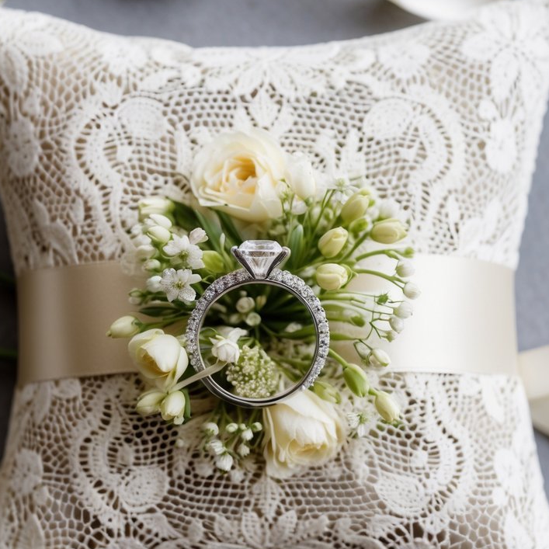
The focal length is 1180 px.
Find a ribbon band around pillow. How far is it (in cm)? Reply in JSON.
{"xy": [425, 345], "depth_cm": 25.4}
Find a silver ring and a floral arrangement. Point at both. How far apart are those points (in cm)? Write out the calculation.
Silver ring: pixel (262, 273), depth ≈ 22.4 cm
Floral arrangement: pixel (264, 313), depth ≈ 24.6 cm
Gap across the image ≈ 0.8 cm
Depth gap = 24.6 − 22.4 = 2.2 cm
Straight-line distance = √(gap across the image² + depth gap²) = √(0.8² + 2.2²) = 2.3 cm
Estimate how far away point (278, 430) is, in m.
0.24
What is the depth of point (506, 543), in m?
0.26
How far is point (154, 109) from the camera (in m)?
0.26
